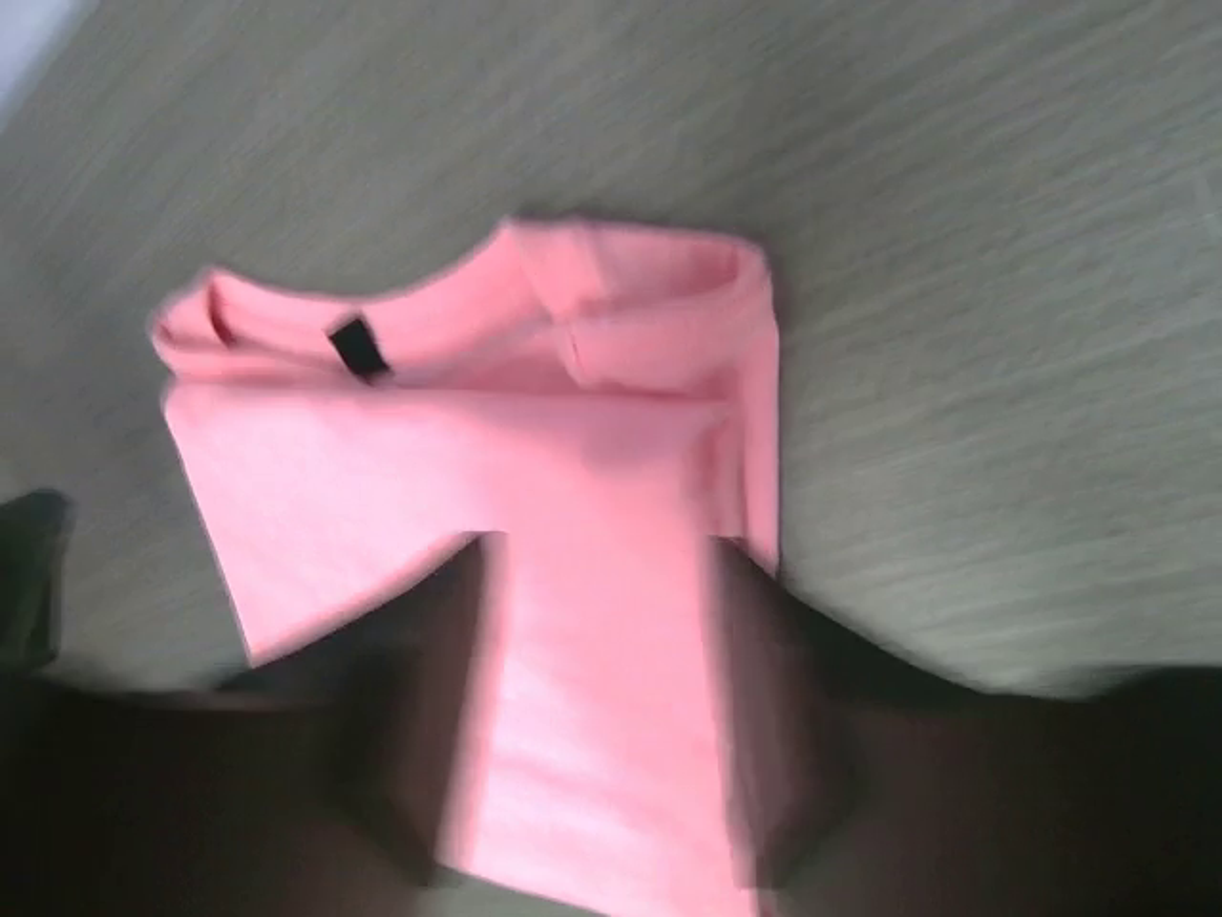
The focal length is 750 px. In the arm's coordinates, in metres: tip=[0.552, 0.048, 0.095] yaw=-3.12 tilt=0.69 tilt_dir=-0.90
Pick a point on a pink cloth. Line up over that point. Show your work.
Pink cloth: pixel (579, 396)
Spot straight below the gripper: (703, 457)
Offset right in the image ≈ -0.037 m
Offset up in the image ≈ 0.013 m
Image right, in the arm's axes = (cos(yaw), sin(yaw)) = (cos(-3.12), sin(-3.12)) = (-1.000, -0.022)
Image up, in the arm's axes = (-sin(yaw), cos(yaw)) = (0.022, -1.000)
Move = offset right × image right + offset up × image up = -0.037 × (-1.000, -0.022) + 0.013 × (0.022, -1.000) = (0.037, -0.012) m
Goal = tip + move = (0.552, 0.048) + (0.037, -0.012) = (0.589, 0.036) m
Distance to move = √(0.037² + (-0.012)²) = 0.039 m
Lined up before the move (within 0.02 m)? 0.039 ≥ 0.02, so no
